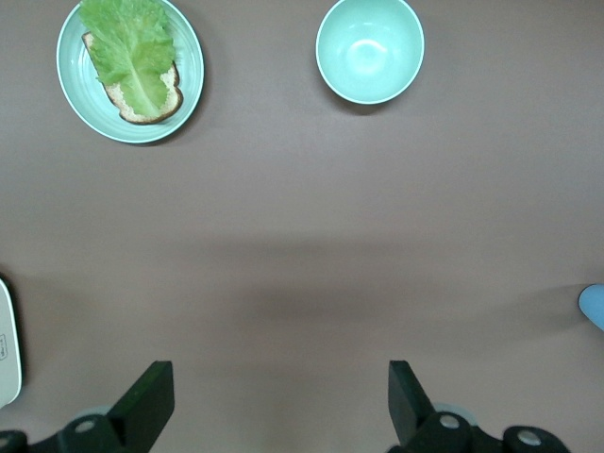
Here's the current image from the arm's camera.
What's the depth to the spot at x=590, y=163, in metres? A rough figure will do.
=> about 0.53 m
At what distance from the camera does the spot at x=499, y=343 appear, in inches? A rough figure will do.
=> about 23 in
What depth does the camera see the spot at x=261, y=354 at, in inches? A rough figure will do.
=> about 23 in
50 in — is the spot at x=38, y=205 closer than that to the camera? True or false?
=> true
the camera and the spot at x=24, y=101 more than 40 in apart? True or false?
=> false
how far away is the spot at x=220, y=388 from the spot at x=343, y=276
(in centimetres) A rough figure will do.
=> about 28 cm
